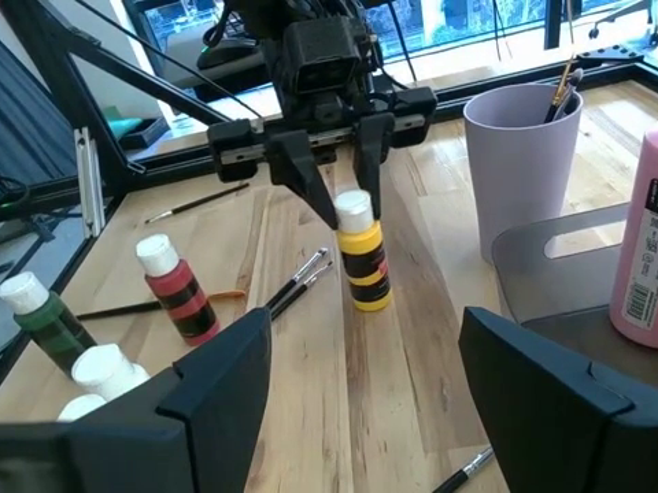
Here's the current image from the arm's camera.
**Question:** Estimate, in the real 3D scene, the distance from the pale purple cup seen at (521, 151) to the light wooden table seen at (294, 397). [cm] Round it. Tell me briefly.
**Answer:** Approximately 23 cm.

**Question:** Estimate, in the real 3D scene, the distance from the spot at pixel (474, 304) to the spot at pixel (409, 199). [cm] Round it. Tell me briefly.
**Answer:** Approximately 17 cm.

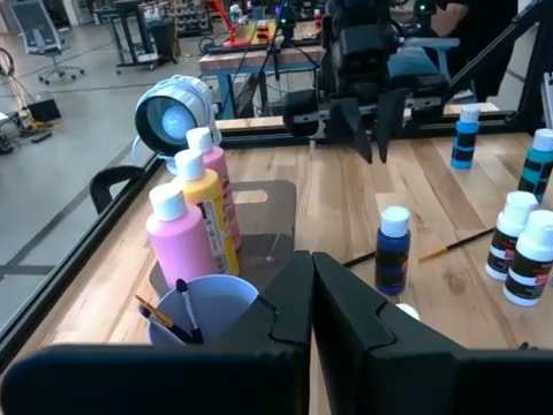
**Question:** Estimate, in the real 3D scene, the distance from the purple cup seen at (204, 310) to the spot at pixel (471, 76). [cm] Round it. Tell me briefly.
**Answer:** Approximately 65 cm.

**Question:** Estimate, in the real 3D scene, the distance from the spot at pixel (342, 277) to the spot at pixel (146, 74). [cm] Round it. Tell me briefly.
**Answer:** Approximately 590 cm.

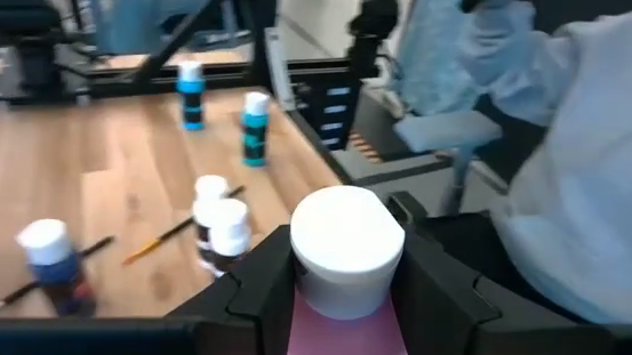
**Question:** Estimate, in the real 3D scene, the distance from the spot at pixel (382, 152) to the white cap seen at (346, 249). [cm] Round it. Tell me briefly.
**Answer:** Approximately 201 cm.

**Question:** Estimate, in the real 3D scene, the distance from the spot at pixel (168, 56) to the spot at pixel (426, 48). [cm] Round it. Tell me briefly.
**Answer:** Approximately 192 cm.

